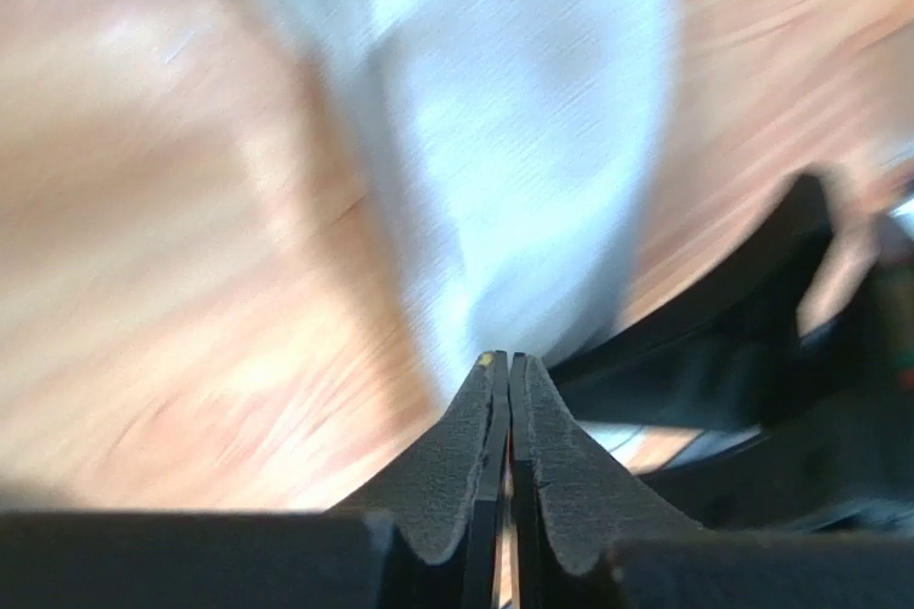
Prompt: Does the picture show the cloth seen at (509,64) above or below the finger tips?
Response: above

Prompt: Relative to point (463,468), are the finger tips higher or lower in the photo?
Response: higher

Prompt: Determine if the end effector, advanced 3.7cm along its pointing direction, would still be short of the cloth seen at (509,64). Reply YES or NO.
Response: YES

